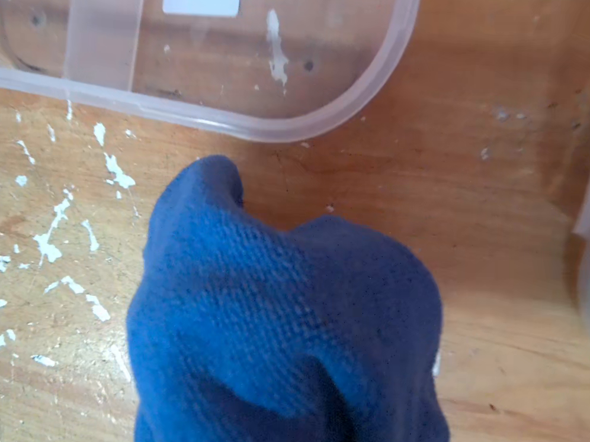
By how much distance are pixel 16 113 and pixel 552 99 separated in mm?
238

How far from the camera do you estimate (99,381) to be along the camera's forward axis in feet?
0.639

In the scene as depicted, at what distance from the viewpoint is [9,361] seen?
7.96 inches

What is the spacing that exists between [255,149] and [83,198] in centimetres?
9.1

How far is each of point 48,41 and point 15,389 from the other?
0.174 m

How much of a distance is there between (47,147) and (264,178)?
11.3 centimetres

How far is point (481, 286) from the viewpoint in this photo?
0.547ft

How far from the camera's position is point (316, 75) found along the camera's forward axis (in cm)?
17.1

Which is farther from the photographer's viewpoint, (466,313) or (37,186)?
(37,186)

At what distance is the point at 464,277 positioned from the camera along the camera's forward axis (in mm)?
167

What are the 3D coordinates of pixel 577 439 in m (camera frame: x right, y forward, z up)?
(0.111, 0.165, -0.082)

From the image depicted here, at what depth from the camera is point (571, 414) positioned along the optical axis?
0.165 m

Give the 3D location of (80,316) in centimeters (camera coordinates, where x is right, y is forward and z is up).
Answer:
(-11.2, 19.4, -4.7)

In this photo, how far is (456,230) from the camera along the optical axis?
0.548 ft

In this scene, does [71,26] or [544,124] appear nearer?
[544,124]

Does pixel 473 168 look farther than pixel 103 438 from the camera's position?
No

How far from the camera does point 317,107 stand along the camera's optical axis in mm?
172

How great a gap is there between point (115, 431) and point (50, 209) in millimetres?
113

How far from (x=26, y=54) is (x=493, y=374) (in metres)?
0.254

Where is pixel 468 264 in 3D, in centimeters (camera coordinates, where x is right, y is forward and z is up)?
(6.8, 16.7, -1.7)

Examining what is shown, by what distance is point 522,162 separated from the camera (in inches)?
6.40
